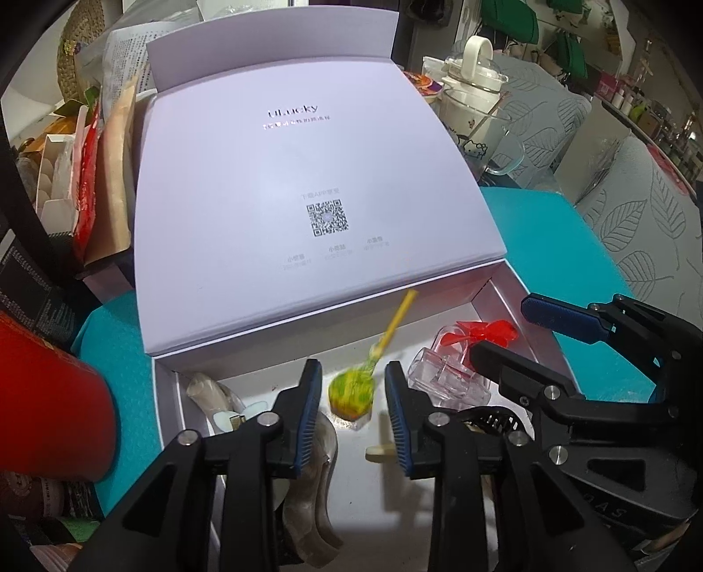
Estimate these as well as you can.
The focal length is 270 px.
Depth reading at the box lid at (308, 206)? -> Roughly 135 millimeters.
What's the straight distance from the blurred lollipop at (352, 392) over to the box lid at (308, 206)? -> Roughly 102 millimeters.
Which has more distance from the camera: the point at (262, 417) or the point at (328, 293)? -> The point at (328, 293).
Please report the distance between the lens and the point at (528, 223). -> Roughly 253 millimeters.
